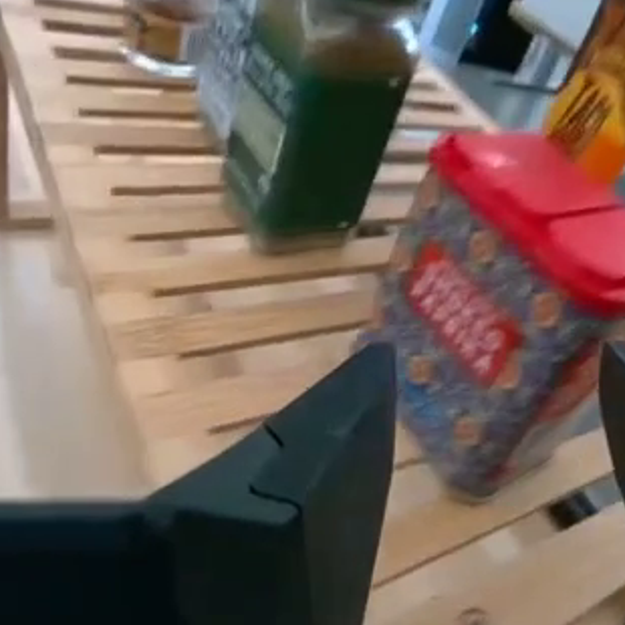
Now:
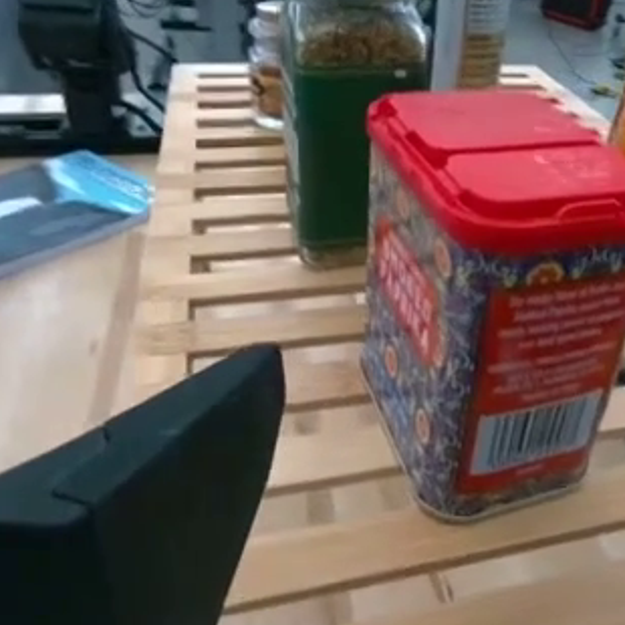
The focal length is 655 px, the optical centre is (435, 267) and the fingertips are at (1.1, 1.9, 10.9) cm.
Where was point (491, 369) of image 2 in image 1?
[555, 393]
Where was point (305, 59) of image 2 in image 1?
[313, 59]
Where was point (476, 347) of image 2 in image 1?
[554, 379]
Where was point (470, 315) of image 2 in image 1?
[562, 356]
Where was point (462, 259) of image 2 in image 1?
[571, 316]
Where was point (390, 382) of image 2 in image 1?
[412, 387]
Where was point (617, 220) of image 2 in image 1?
out of view
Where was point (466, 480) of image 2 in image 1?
[499, 472]
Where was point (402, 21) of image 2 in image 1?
[403, 35]
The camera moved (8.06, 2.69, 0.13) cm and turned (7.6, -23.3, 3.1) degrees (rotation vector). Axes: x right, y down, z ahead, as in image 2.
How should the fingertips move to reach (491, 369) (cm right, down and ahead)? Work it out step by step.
In image 1: (555, 393)
Lens distortion: small
Corrected for the turn = (555, 393) rotated by (-7.6, 23.3, -3.1) degrees = (896, 504)
Parallax in x = 896 − 491 = 405 px
Pixels from centre = 896 − 435 = 461 px
Depth = (focal length × move right − pixels from centre × move ahead) / parallax = (655 × 8.06 − 461 × 0.13) / 405 = (5279.3 − 59.93) / 405 = 5219.37 / 405 = 12.9 cm
Right of the camera = (x − centre x) × depth / focal length = (491 − 435) × 12.9 / 655 = 1.1 cm
Down from the camera = (y − centre y) × depth / focal length = (369 − 267) × 12.9 / 655 = 2.0 cm
From the fingertips = (right, down, depth) − fingertips = (1.1, 2.0, 12.9) − (1.1, 1.9, 10.9) = (0.0, 0.1, 2.0) cm
Is that point where the fingertips would close? no
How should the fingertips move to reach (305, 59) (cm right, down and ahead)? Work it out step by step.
In image 1: (313, 59)
Lens distortion: small
Corrected for the turn = (313, 59) rotated by (-7.6, 23.3, -3.1) degrees = (574, 151)
Parallax in x = 574 − 305 = 269 px
Pixels from centre = 574 − 435 = 139 px
Depth = (focal length × move right − pixels from centre × move ahead) / parallax = (655 × 8.06 − 139 × 0.13) / 269 = (5279.3 − 18.07) / 269 = 5261.23 / 269 = 19.6 cm
Right of the camera = (x − centre x) × depth / focal length = (305 − 435) × 19.6 / 655 = -3.9 cm
Down from the camera = (y − centre y) × depth / focal length = (59 − 267) × 19.6 / 655 = -6.2 cm
From the fingertips = (right, down, depth) − fingertips = (-3.9, -6.2, 19.6) − (1.1, 1.9, 10.9) = (-5.0, -8.1, 8.7) cm
Is that point where the fingertips would close? no
